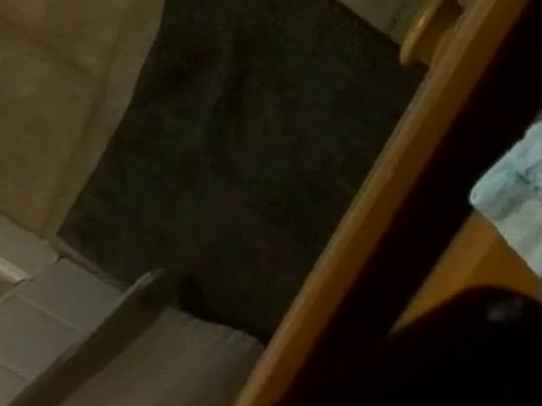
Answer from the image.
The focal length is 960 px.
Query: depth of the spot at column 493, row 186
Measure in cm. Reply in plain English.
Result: Seen from the camera, the spot at column 493, row 186 lies at a depth of 22.7 cm.
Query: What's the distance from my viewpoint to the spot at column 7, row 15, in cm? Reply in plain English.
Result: The camera is separated from the spot at column 7, row 15 by 145.9 cm.
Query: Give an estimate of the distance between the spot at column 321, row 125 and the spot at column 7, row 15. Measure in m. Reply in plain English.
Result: The Euclidean distance from the spot at column 321, row 125 to the spot at column 7, row 15 measures 0.495 m.
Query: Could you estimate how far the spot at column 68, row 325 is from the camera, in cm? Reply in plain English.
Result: Looking through the camera, the spot at column 68, row 325 is about 150.3 cm away.
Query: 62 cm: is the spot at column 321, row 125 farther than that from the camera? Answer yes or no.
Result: yes
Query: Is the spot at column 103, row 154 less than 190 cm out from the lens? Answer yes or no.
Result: yes
